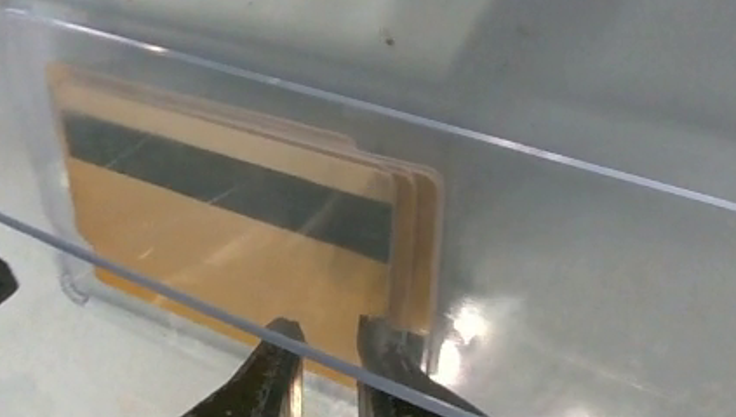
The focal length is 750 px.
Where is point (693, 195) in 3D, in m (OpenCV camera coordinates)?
(0.052, -0.002, 0.122)

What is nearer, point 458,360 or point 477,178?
point 477,178

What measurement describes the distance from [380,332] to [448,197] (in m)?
0.029

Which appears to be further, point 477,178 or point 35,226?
point 35,226

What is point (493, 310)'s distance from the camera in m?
0.151

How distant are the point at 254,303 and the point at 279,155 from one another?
40 mm

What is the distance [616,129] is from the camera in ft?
0.405

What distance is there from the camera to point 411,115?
0.140m

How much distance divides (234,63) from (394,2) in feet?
0.131

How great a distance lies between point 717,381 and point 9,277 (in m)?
0.169

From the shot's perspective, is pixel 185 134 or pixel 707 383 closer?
pixel 707 383

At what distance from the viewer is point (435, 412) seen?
9.5 centimetres

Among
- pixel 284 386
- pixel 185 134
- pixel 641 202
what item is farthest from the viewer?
pixel 185 134

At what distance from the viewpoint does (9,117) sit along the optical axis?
0.198 metres

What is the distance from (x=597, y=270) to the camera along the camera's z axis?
0.448 ft

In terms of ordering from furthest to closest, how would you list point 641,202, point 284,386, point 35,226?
point 35,226, point 641,202, point 284,386

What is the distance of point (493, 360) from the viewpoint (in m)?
0.157

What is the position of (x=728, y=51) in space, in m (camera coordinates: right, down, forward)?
(0.051, -0.022, 0.110)

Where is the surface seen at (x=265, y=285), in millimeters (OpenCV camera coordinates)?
(-24, 18, 173)

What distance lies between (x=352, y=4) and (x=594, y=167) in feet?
0.167

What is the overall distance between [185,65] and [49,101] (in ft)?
0.161

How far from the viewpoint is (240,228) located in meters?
0.170

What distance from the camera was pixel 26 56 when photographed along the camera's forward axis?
0.184 metres
